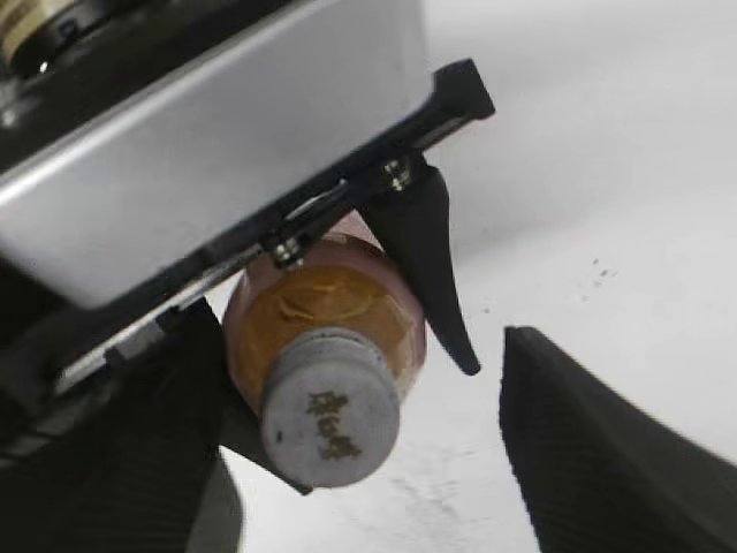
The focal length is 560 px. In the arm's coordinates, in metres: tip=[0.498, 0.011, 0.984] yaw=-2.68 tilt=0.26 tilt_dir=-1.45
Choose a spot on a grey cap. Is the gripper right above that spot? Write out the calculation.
Grey cap: at (331, 398)
Going straight down, the gripper lands at: (366, 374)
Error right in the image ≈ -0.008 m
Error up in the image ≈ -0.004 m
Image right, in the arm's axes = (cos(yaw), sin(yaw)) = (cos(-2.68), sin(-2.68)) = (-0.895, -0.445)
Image up, in the arm's axes = (-sin(yaw), cos(yaw)) = (0.445, -0.895)
Move = error right × image right + error up × image up = -0.008 × (-0.895, -0.445) + (-0.004) × (0.445, -0.895) = (0.005, 0.007) m
Goal = tip + move = (0.498, 0.011) + (0.005, 0.007) = (0.503, 0.018) m
Distance to move = √(0.005² + 0.007²) = 0.009 m
Lined up (within 0.02 m)? 0.009 < 0.02, so yes
